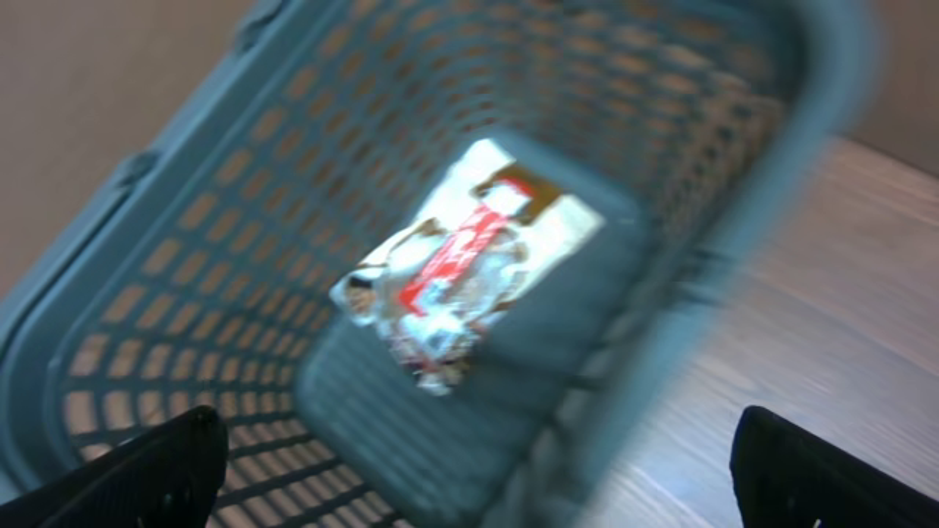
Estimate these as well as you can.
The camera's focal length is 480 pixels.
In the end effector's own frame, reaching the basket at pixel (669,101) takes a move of 13.7 centimetres to the right, 2.9 centimetres up and 27.3 centimetres forward.
